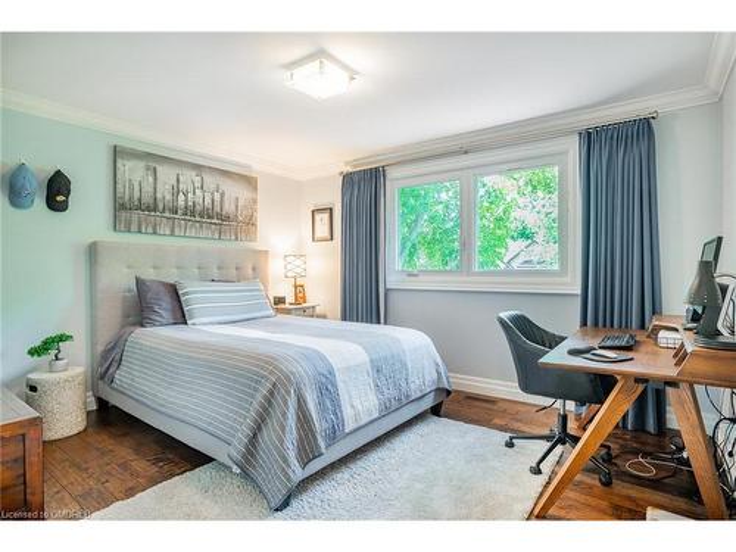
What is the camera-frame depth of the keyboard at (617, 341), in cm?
204.8
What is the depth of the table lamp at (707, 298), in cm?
155.6
